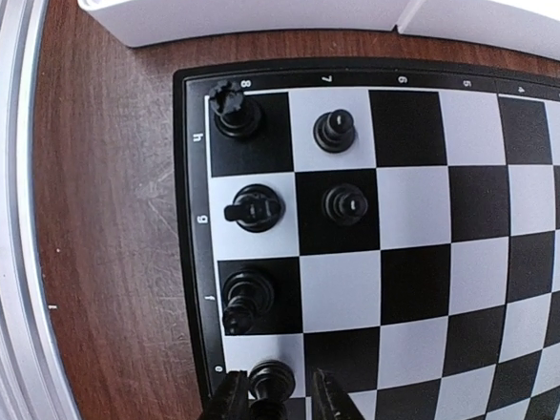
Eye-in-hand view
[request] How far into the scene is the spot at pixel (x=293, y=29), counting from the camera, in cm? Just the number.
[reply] 13.4
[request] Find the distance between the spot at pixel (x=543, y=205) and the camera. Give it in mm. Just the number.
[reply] 119
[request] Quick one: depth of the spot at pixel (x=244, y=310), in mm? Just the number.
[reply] 93
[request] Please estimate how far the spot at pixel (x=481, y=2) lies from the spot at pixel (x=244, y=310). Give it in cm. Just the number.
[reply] 14.6
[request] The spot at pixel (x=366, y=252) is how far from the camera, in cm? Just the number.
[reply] 12.1
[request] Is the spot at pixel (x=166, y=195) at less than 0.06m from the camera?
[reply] No
